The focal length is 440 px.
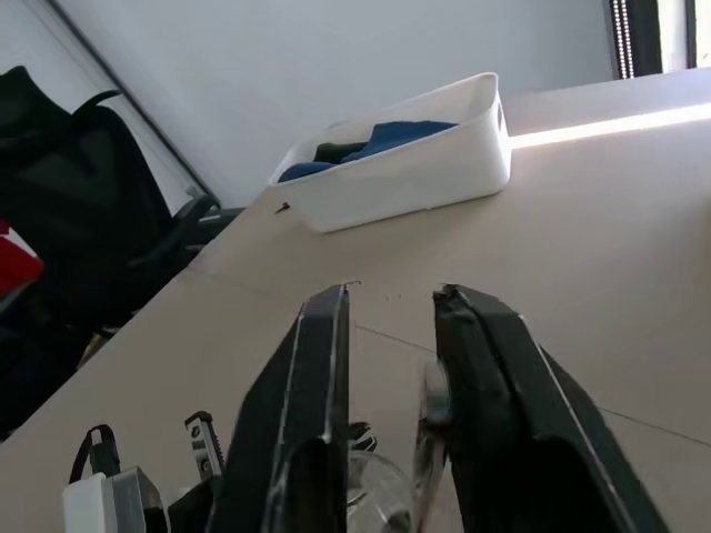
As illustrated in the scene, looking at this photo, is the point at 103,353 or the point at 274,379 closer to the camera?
the point at 274,379

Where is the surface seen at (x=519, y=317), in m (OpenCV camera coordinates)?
(0.028, 0.009, 0.073)

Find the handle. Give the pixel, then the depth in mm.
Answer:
[430, 403], 73 mm

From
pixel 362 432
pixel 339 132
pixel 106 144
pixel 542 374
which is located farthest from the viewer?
pixel 106 144

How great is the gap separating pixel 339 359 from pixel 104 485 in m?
0.149

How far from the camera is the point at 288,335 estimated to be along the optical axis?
0.244ft

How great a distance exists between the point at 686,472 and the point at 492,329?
0.221 metres

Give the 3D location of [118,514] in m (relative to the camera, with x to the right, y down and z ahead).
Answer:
(-0.086, 0.093, 0.161)

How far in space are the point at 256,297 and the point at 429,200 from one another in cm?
23.3

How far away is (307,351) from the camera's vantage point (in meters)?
0.070

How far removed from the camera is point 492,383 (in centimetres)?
6.3

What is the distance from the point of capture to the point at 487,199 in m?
0.456

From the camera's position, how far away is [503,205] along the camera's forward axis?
43.4 cm

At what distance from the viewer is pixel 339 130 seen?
0.551 meters

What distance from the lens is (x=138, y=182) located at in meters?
1.014

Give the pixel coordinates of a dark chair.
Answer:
(101, 222)

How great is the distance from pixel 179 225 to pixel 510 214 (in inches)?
28.74

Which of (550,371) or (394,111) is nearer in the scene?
(550,371)

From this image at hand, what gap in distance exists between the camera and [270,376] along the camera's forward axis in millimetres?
67
